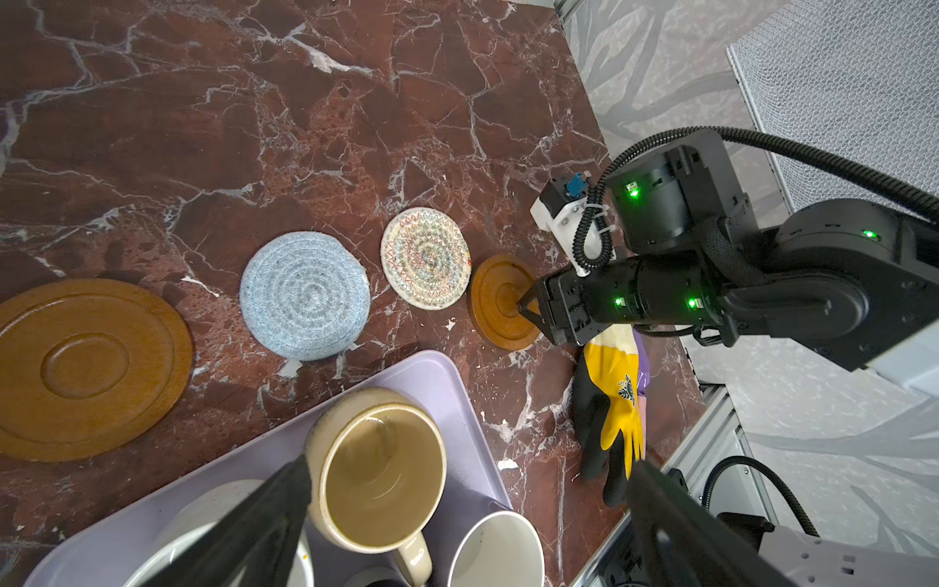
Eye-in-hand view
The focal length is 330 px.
Does the amber coaster near (x=96, y=345) appear on the left or right relative to the tool tip?
A: left
B: right
Answer:
A
The tray near (x=99, y=557): how far in front of the fingers, along the direction the hand points?
A: 0.140 metres
B: 0.218 metres
C: 0.090 metres
D: 0.058 metres
Answer:
D
Robot: what's my move to the white cup near (x=484, y=543) in my own frame, on all axes?
A: right by 0.018 metres / down by 0.263 metres / forward by 0.125 metres
B: right by 0.018 metres / up by 0.263 metres / forward by 0.125 metres
Answer:
A
Looking down the gripper's axis, how far ahead of the tips is the amber coaster near (x=96, y=345)?
A: 0.070 metres
B: 0.126 metres
Answer:
B
Please tell me how far I should go up or down in the gripper's own frame to center on the tray near (x=99, y=557).
A: down by 0.146 metres
B: up by 0.146 metres
Answer:
A
Figure out whether the tray near (x=99, y=557) lies left or right of the hand.
A: left
B: right
Answer:
A
